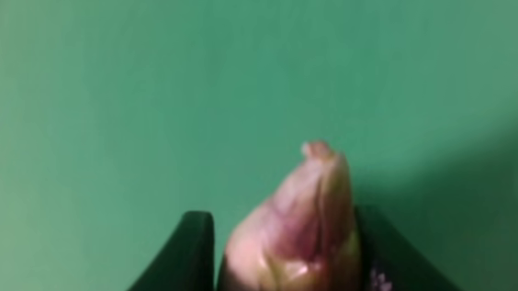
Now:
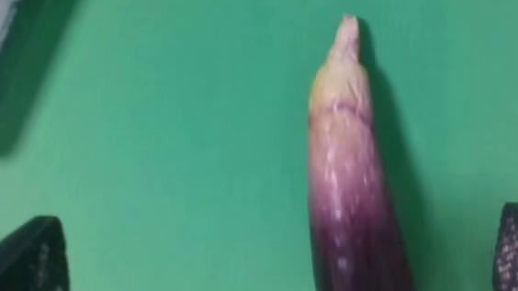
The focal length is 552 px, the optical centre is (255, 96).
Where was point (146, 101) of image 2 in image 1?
[116, 84]
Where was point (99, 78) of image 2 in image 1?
[42, 48]
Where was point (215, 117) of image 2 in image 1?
[227, 109]
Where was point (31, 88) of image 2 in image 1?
out of view
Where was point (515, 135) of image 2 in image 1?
out of view
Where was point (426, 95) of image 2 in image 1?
out of view
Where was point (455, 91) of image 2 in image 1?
out of view
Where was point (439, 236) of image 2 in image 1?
out of view
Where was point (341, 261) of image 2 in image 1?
out of view
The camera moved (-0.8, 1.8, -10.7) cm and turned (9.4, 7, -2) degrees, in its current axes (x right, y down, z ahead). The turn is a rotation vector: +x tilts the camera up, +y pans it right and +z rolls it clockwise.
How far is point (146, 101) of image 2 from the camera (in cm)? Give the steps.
Match in image 1: (116, 84)
Lens distortion: small
Without the rotation = (116, 84) rotated by (-9.4, -7, 2) degrees = (39, 170)
Disparity in x = 39 - 146 = -107 px
Pixels from centre = 39 - 255 = -216 px
Depth = (focal length × move right - pixels from centre × move ahead) / disparity = (552 × (-0.8) - (-216) × (-10.7)) / (-107) = (-441.6 - 2311.2) / (-107) = -2752.8 / (-107) = 25.7 cm
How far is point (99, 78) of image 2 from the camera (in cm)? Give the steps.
Match in image 1: (42, 48)
Lens distortion: small
Without the rotation = (42, 48) rotated by (-9.4, -7, 2) degrees = (-39, 130)
Disparity in x = -39 - 99 = -138 px
Pixels from centre = -39 - 255 = -294 px
Depth = (focal length × move right - pixels from centre × move ahead) / disparity = (552 × (-0.8) - (-294) × (-10.7)) / (-138) = (-441.6 - 3145.8) / (-138) = -3587.4 / (-138) = 26.0 cm
